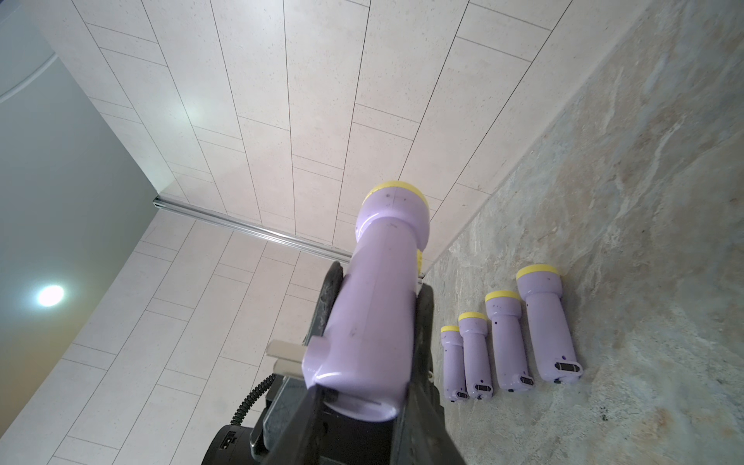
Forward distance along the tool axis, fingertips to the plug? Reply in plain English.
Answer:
Roughly 1.0 cm.
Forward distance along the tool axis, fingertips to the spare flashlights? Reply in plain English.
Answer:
Roughly 20.2 cm.
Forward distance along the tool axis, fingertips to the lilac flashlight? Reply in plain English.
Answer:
Roughly 2.3 cm.
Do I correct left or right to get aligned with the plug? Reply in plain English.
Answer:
The plug? left.
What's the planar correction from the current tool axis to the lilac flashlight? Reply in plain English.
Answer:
0.7 cm right and 1.9 cm up to line up with the lilac flashlight.
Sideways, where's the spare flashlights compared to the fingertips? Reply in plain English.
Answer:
Approximately 20.0 cm right.
